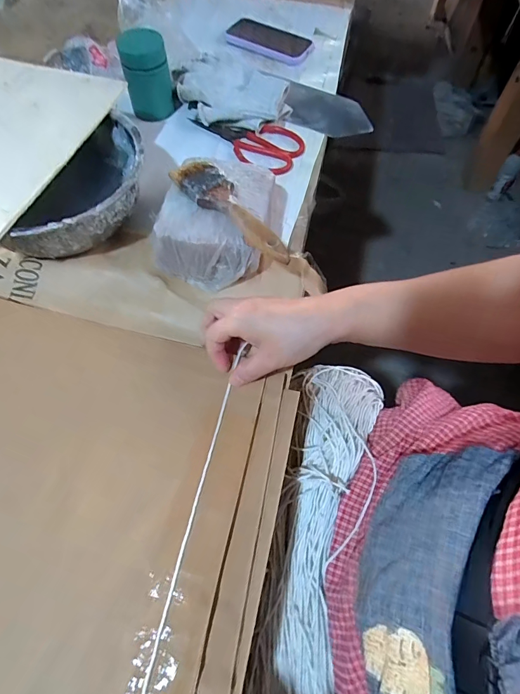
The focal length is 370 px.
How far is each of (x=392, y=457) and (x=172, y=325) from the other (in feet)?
0.880

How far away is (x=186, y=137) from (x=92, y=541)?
541 mm

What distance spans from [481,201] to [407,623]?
1605 mm

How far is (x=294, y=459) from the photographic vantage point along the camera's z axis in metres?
0.408

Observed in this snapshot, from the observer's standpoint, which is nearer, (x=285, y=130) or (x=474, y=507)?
(x=474, y=507)

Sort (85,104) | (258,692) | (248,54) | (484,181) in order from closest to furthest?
1. (258,692)
2. (85,104)
3. (248,54)
4. (484,181)

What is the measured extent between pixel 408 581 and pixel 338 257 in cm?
124.5

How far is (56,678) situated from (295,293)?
384 mm

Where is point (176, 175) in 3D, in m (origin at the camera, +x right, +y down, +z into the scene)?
(-0.091, -0.188, 0.410)

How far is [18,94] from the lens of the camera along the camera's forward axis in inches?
17.80

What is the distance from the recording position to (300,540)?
1.282ft

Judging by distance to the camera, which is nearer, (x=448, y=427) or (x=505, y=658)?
(x=505, y=658)

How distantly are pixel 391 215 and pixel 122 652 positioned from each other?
1.539m

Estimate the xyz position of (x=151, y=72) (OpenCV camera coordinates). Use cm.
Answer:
(-15.2, -38.6, 52.7)

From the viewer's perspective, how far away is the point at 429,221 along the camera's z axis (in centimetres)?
145.3

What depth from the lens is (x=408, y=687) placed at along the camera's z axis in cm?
24.3

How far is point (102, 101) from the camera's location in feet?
1.505

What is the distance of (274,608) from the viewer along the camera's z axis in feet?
1.221

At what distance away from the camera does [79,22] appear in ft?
2.372

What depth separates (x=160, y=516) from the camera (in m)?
0.310

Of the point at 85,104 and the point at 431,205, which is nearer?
the point at 85,104

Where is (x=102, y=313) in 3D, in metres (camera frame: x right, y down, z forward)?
(-0.172, -0.036, 0.410)

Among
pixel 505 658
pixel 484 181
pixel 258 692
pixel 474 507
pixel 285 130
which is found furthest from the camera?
pixel 484 181
